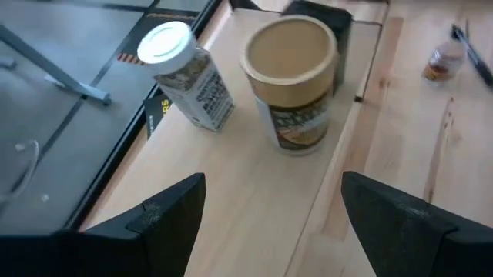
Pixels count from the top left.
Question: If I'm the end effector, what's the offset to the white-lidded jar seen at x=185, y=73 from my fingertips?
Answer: left: 6.0cm, up: 3.8cm, forward: 10.6cm

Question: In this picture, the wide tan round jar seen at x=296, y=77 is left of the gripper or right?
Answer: right

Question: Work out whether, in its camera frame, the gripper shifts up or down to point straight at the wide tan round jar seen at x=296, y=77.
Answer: up

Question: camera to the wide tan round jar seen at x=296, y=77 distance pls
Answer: 14.2cm

